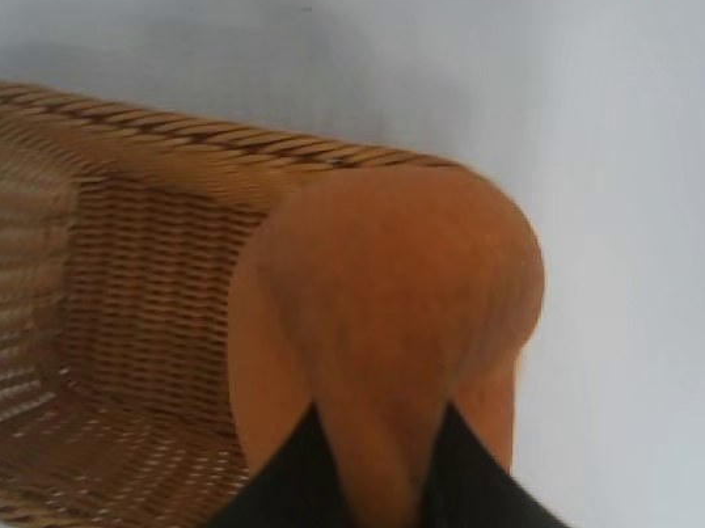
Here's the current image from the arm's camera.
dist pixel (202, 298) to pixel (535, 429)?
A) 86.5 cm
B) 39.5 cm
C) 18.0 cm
C
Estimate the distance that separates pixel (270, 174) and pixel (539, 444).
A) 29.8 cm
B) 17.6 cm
B
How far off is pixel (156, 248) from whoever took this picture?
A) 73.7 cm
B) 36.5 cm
B
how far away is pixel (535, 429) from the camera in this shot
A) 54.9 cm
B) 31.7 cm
B
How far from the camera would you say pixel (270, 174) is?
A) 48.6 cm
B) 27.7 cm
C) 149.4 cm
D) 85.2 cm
B
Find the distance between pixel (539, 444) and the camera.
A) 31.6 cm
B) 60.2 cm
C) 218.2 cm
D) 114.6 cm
A
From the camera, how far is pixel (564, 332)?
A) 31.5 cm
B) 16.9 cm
A
